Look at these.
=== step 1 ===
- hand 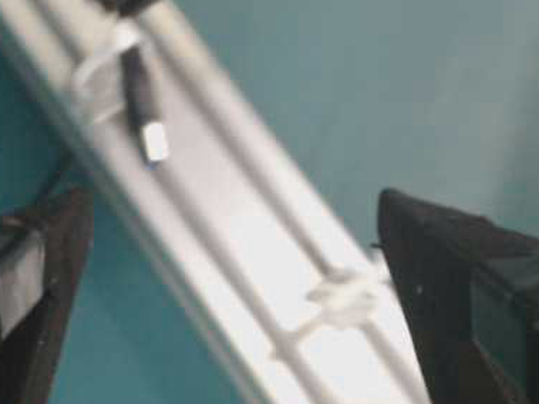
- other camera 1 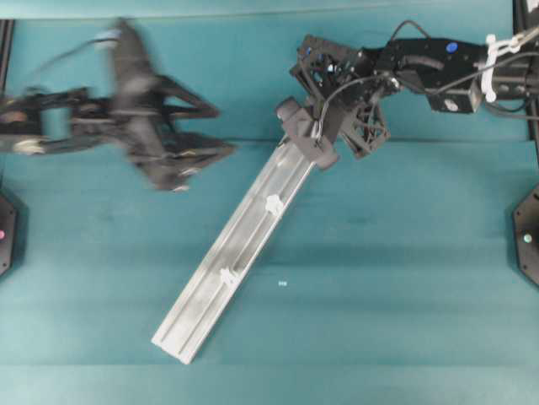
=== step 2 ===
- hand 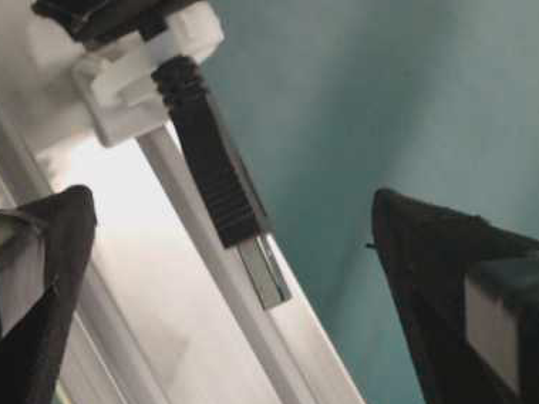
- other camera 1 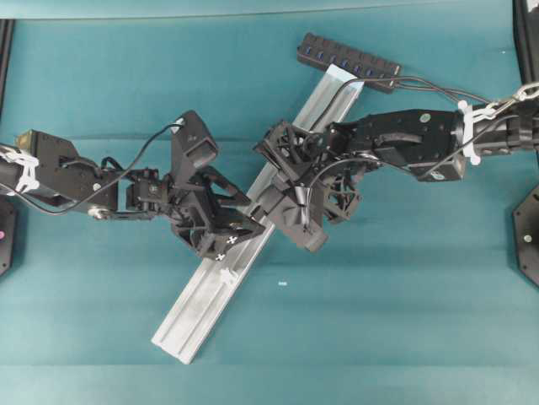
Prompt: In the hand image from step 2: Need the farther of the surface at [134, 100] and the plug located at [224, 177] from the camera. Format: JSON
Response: {"value": "surface at [134, 100]"}

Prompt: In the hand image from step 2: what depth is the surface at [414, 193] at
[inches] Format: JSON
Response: {"value_in": 10.3}

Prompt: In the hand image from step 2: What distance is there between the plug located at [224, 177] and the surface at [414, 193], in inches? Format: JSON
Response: {"value_in": 5.0}

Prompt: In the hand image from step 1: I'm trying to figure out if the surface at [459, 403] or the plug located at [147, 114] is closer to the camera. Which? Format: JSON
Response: {"value": "surface at [459, 403]"}

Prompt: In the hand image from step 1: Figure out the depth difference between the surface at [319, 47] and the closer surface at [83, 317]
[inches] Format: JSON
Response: {"value_in": 2.8}

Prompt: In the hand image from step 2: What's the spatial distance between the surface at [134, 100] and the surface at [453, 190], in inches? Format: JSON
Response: {"value_in": 4.7}

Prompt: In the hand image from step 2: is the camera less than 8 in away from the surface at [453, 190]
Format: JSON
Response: {"value": false}

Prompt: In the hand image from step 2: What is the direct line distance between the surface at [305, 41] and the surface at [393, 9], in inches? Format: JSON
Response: {"value_in": 1.4}

